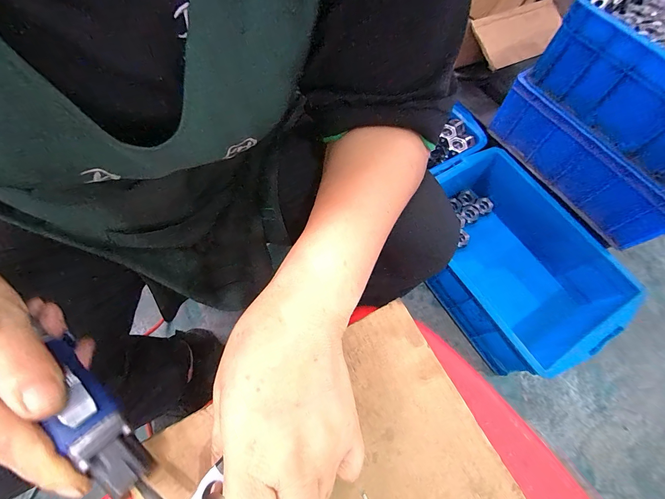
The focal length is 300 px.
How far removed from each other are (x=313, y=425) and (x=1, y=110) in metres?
0.23

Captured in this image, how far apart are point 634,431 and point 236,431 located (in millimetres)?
904

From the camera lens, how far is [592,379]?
687 mm

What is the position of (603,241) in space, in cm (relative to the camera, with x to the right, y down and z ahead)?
(58.0, -1.7, 64.6)

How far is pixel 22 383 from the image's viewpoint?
0.15 m

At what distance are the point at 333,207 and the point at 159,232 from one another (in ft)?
0.78

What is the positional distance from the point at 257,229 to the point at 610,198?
69.2cm

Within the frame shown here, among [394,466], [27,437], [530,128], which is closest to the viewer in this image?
[27,437]

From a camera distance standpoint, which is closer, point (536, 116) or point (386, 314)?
point (386, 314)

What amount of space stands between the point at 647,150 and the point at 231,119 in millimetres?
700

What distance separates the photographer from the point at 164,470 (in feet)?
0.58

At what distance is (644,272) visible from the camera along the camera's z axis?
2.685 feet

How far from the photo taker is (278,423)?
13.4 centimetres

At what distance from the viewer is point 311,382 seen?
14.8 cm

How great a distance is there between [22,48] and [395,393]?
0.27 metres

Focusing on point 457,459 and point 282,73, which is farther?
point 282,73

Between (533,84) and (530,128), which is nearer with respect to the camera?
(533,84)

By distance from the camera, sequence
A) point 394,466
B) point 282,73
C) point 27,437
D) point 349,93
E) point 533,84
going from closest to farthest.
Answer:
point 27,437
point 394,466
point 282,73
point 349,93
point 533,84

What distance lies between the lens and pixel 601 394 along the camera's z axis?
67.4 centimetres

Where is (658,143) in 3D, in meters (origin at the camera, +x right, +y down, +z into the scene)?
(0.550, -0.179, 0.510)

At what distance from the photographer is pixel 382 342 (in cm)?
20.9

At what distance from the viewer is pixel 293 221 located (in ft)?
1.18

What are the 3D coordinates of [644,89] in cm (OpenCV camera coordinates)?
(50.0, -25.8, 48.5)
